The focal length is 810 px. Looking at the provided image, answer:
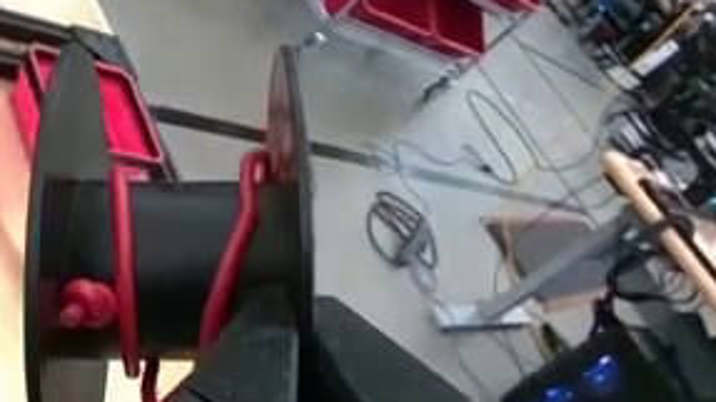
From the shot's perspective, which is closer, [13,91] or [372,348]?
[372,348]

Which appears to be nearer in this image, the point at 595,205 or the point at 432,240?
the point at 432,240

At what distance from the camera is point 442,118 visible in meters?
4.185

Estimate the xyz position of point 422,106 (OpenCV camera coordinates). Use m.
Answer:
(0.300, -0.469, 4.076)

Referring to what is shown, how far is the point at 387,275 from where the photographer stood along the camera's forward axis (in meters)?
2.751

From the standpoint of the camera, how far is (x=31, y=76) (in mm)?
648

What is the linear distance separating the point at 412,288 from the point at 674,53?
3.165 metres

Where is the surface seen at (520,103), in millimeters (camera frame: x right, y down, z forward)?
(950, -591, 5094)

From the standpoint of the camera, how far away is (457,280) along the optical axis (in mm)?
3132

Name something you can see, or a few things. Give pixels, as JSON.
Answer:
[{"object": "black disc", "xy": [66, 183]}]

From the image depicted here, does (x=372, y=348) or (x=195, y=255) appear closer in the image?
(x=372, y=348)

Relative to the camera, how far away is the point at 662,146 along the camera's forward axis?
522.2 centimetres

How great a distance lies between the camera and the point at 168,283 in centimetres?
11.3

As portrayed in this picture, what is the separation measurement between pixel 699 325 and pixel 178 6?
1.965 m

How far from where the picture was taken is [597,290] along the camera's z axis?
9.516 feet

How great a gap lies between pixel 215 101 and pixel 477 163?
186.1 centimetres

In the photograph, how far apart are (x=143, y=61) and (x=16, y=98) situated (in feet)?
6.095

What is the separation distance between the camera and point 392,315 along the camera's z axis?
2604 mm
